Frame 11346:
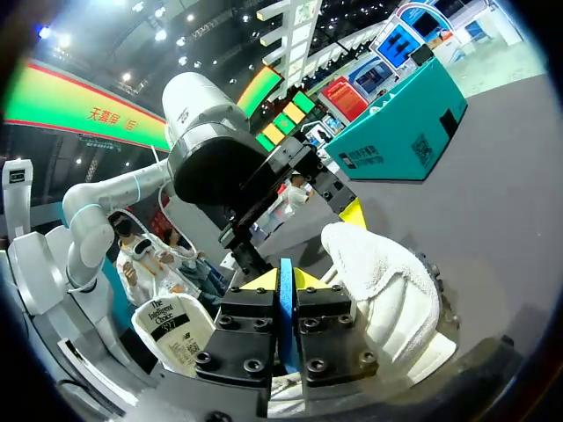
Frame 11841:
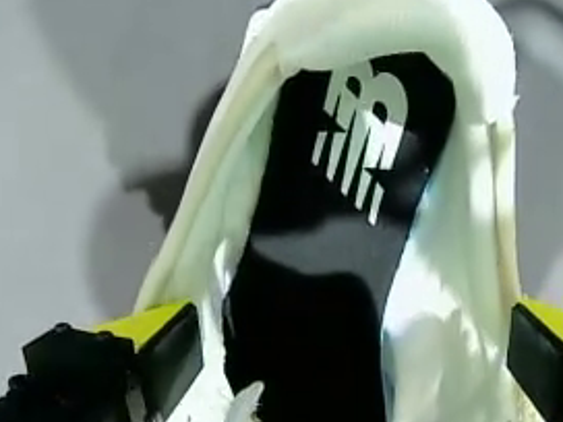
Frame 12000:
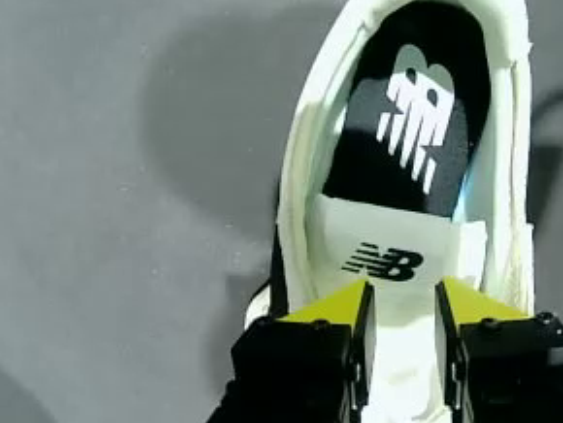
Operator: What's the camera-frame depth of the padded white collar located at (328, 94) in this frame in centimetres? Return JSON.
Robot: {"answer_cm": 12}
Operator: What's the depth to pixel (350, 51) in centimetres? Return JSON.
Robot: {"answer_cm": 12}
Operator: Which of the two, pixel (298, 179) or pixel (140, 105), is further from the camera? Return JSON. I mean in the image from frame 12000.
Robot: {"answer": "pixel (140, 105)"}
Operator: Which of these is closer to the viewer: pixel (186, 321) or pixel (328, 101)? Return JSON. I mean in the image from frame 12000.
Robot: {"answer": "pixel (328, 101)"}
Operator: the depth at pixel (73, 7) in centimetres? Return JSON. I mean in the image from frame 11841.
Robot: {"answer_cm": 18}
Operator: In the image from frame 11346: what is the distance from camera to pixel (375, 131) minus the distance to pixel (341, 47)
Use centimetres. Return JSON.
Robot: {"answer_cm": -557}
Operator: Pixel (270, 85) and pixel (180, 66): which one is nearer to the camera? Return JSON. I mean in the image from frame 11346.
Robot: {"answer": "pixel (180, 66)"}
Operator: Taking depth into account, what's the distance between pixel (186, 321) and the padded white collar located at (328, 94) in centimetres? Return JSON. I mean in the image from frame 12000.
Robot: {"answer_cm": 17}
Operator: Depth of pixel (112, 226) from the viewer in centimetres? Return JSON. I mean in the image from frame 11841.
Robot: {"answer_cm": 20}
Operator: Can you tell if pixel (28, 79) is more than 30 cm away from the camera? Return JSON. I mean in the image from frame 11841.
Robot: {"answer": false}
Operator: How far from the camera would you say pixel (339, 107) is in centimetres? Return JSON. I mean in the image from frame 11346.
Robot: {"answer_cm": 648}
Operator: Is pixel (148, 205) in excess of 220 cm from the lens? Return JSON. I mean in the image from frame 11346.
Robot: {"answer": true}
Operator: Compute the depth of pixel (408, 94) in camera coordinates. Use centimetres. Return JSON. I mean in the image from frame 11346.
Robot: {"answer_cm": 23}
